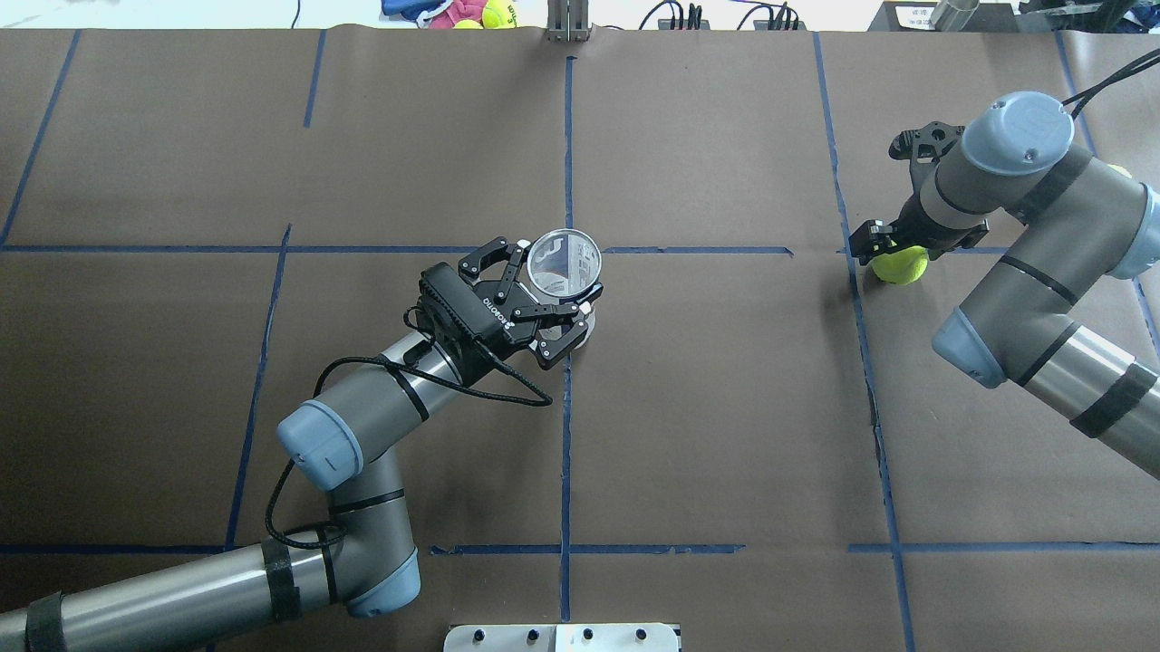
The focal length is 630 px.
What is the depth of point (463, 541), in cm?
75.9
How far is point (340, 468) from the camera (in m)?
0.536
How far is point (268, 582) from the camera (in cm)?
56.8
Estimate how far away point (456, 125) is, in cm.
97.3
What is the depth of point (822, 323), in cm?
86.2
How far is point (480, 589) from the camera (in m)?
0.739
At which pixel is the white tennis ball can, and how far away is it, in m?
(563, 263), 0.745 m
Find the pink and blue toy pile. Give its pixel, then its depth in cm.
(428, 14), 116.3 cm
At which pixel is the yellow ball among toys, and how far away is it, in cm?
(497, 14), 111.3 cm
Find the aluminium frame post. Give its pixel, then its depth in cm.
(566, 19), 99.0 cm
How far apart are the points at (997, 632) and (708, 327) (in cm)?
48.5
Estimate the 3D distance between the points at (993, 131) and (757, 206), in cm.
38.6
